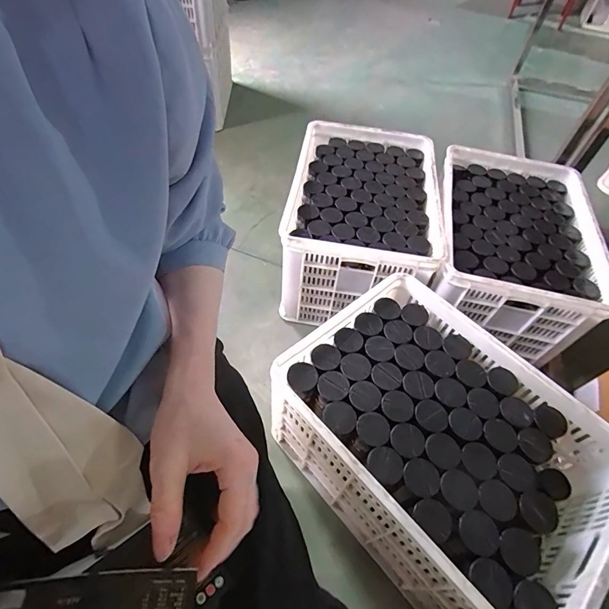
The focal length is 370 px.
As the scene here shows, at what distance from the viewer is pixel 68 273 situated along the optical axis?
0.236 metres

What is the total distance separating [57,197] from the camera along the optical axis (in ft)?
0.684

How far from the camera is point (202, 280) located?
1.288 feet

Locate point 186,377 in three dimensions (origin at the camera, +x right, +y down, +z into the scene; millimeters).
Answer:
(-101, 62, 318)

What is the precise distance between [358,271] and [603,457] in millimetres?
636

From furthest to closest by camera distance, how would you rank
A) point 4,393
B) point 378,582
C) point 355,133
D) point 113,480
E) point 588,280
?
point 355,133 → point 588,280 → point 378,582 → point 113,480 → point 4,393

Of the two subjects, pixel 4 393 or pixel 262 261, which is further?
pixel 262 261

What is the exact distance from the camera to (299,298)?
110.8 cm

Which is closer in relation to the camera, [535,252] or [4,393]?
[4,393]

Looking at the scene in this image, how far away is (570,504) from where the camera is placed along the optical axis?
2.486 feet

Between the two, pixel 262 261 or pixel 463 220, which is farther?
pixel 262 261

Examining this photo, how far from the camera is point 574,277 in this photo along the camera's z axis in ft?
3.101

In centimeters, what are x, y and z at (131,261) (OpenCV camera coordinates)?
(-11.9, -3.0, 25.6)

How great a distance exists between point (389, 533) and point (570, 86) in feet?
8.391

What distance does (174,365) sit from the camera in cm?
32.4

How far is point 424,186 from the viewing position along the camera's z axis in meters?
1.176

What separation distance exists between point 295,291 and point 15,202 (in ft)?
2.967

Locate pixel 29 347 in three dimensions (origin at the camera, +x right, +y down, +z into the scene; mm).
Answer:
(-178, 28, 240)

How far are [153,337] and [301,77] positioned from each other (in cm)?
228.6

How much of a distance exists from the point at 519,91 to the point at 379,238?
1.920 m

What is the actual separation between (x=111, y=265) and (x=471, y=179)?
1.232m

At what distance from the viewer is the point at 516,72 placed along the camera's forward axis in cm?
227.9

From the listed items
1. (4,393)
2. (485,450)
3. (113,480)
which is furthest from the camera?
(485,450)
